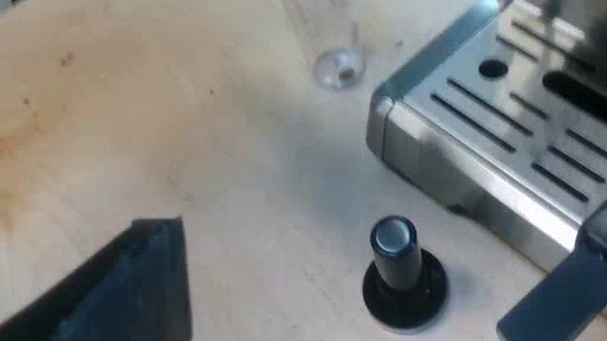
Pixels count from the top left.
<question>Between the tamper seen at (401, 275) and the bench seen at (179, 91), which is further from where the shot was taken?</question>
<answer>The bench lies farther out.</answer>
<question>Set the gripper width for the tamper seen at (401, 275): how wide is it? (in inches)</question>
<answer>Looks like 2 inches.</answer>
<question>need distance the bench seen at (179, 91) to the tamper seen at (401, 275)
(in inches)</question>
<answer>Approximately 10 inches.</answer>
